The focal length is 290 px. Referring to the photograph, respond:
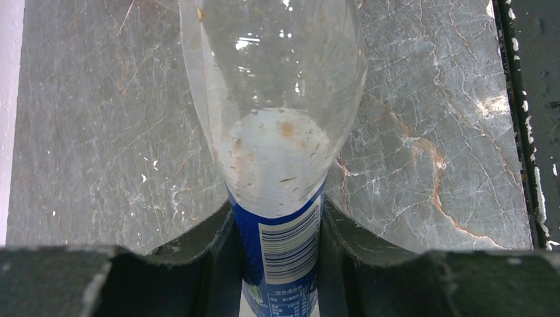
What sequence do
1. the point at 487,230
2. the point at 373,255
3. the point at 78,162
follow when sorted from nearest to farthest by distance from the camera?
1. the point at 373,255
2. the point at 487,230
3. the point at 78,162

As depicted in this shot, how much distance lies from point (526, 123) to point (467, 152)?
0.119 ft

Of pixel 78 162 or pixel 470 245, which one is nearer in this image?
pixel 470 245

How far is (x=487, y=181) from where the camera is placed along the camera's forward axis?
0.596ft

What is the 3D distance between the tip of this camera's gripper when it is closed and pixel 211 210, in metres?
0.154

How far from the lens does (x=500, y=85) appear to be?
0.603 feet

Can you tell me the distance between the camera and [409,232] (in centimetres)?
20.0

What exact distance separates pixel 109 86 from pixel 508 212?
1.476ft

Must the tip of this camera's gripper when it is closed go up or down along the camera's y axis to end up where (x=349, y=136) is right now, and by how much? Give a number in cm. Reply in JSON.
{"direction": "up", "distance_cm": 3.7}

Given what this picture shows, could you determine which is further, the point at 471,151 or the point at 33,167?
the point at 33,167

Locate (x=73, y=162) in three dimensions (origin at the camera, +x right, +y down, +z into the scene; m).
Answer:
(-0.302, 0.004, 0.405)

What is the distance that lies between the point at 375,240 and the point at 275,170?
0.119 feet

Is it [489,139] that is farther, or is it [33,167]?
[33,167]

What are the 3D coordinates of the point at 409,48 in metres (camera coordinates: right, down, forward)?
(0.093, -0.083, 0.211)

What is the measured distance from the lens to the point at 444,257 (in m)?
0.034

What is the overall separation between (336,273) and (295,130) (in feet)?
0.138

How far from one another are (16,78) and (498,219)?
0.742 metres

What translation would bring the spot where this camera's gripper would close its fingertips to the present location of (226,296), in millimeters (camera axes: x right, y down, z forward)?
(-16, 23, -63)

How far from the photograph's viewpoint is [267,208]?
84 mm

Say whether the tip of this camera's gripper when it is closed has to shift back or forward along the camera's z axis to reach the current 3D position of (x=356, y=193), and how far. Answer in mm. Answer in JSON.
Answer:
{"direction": "forward", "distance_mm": 70}

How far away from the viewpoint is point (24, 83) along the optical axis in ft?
1.656

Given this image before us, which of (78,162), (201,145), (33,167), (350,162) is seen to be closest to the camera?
(350,162)

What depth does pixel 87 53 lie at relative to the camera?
0.418m

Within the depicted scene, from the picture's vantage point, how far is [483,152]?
7.25 inches

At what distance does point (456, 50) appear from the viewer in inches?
7.76

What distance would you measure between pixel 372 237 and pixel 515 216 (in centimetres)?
14.6

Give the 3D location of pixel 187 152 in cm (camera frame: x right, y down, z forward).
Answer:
(-10.4, -0.7, 30.5)
